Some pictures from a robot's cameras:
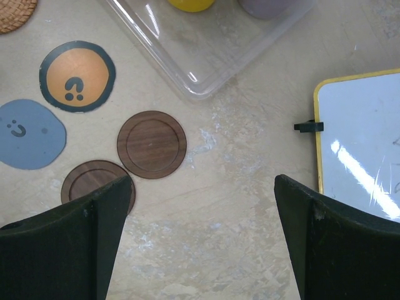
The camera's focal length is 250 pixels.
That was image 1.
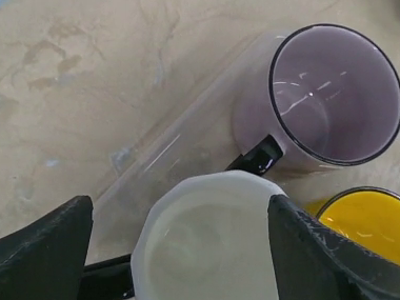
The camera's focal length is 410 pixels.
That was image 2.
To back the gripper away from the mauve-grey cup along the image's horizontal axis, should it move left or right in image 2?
left

